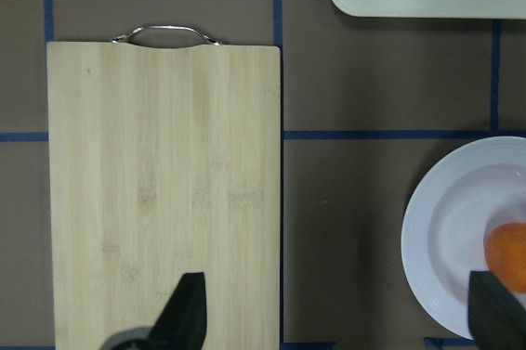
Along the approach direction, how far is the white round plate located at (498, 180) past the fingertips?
30.2 cm
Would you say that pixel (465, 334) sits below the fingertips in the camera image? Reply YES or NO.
YES
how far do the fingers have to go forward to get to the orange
27.5 cm
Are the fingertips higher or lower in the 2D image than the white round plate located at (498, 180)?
lower
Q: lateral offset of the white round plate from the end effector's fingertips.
right 20.2 cm
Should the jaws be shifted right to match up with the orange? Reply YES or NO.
YES
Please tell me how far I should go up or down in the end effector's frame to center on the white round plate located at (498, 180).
down 3.1 cm
